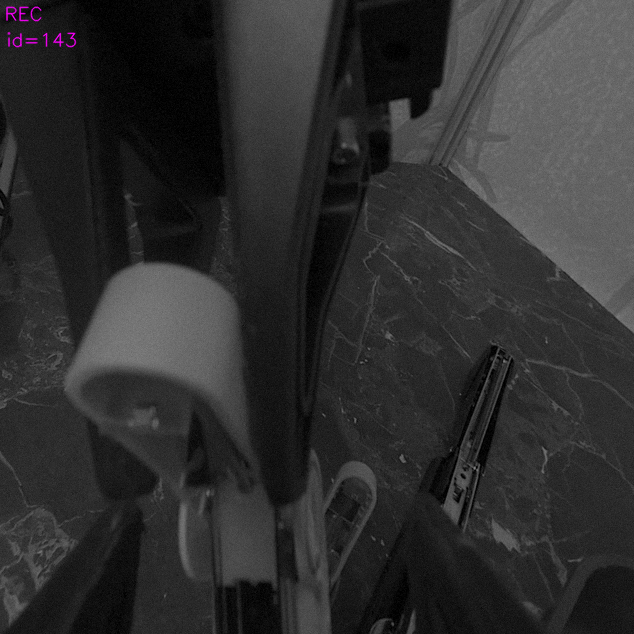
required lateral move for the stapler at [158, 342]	left
